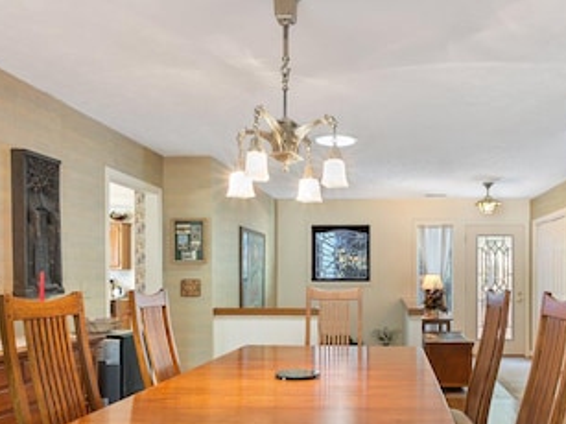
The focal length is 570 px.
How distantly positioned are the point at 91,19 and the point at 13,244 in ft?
4.72

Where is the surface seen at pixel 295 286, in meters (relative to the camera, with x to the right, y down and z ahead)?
(0.22, 1.09, 8.18)

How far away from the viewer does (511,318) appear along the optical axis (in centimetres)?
766

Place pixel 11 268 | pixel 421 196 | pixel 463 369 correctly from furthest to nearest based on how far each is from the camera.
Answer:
pixel 421 196, pixel 463 369, pixel 11 268

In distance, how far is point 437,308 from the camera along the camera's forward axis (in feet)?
20.1

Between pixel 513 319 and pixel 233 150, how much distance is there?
192 inches

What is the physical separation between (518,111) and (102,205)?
3.13 metres

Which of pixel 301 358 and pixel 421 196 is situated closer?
pixel 301 358

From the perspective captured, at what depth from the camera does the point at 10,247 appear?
3.56 m

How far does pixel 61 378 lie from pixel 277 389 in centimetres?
73

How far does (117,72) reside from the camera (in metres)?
3.54

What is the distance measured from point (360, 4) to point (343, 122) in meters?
1.81

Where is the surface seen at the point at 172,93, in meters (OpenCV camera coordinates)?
(-0.65, -0.72, 3.84)

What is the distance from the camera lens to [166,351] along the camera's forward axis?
9.36 feet

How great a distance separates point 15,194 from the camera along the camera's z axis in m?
3.61

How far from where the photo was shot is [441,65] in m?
3.13

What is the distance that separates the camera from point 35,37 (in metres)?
3.10

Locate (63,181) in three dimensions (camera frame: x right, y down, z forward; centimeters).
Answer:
(-140, -17, 415)

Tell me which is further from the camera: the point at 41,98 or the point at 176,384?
the point at 41,98

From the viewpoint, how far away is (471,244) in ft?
25.8

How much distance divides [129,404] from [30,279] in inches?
76.5

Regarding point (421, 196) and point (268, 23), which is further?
point (421, 196)

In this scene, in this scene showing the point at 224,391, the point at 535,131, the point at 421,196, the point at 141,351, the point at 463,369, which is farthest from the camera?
the point at 421,196
